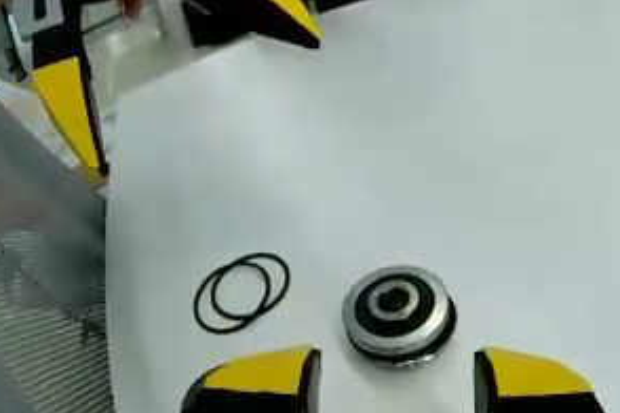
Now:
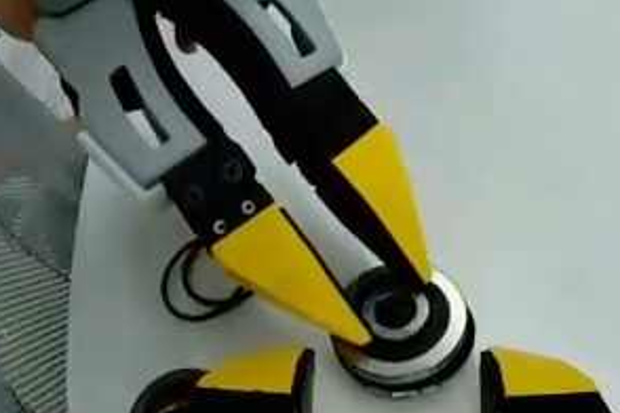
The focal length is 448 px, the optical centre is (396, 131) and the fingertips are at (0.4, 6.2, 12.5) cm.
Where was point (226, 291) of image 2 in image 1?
[250, 307]
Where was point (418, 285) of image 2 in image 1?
[409, 279]
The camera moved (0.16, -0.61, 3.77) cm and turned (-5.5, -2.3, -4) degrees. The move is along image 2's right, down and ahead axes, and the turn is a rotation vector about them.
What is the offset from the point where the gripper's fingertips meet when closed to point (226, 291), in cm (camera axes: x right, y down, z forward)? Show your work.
Match in image 1: (250, 307)
Lens distortion: significant, but it mostly cancels in the depth
Without the rotation = (250, 307) rotated by (5.5, 2.3, 4) degrees = (264, 248)
Parallax in y = 248 - 291 = -43 px
Pixels from centre = 248 - 131 = 117 px
Depth = (focal length * move down - pixels from centre * move ahead) / parallax = (448 * (-0.61) - 117 * 3.77) / (-43) = (-273.28 - 441.09) / (-43) = -714.37 / (-43) = 16.6 cm
Right of the camera ≈ -7.0 cm
Down from the camera ≈ 6.6 cm
From the fingertips = (right, down, depth) - fingertips = (-7.0, 6.6, 16.6) - (0.4, 6.2, 12.5) = (-7.4, 0.4, 4.1) cm
Would the fingertips close on that exact spot? no
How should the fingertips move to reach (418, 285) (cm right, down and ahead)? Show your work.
Match in image 1: (409, 279)
Lens distortion: small
Without the rotation = (409, 279) rotated by (5.5, 2.3, 4) degrees = (418, 234)
Parallax in y = 234 - 285 = -51 px
Pixels from centre = 234 - 131 = 103 px
Depth = (focal length * move down - pixels from centre * move ahead) / parallax = (448 * (-0.61) - 103 * 3.77) / (-51) = (-273.28 - 388.31) / (-51) = -661.59 / (-51) = 13.0 cm
Right of the camera ≈ 0.7 cm
Down from the camera ≈ 4.7 cm
From the fingertips = (right, down, depth) - fingertips = (0.7, 4.7, 13.0) - (0.4, 6.2, 12.5) = (0.3, -1.5, 0.5) cm
Would the fingertips close on that exact spot? maybe
